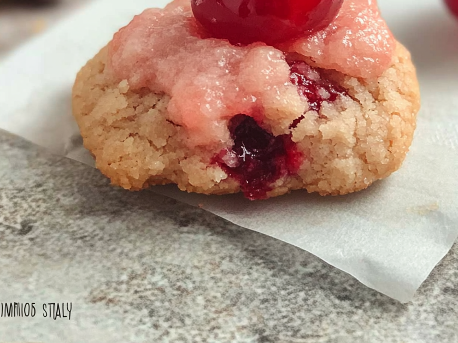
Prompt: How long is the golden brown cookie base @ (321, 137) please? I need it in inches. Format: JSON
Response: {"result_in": 1.8}

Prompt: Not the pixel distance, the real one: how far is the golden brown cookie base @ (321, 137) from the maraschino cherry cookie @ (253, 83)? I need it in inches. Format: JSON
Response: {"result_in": 0.5}

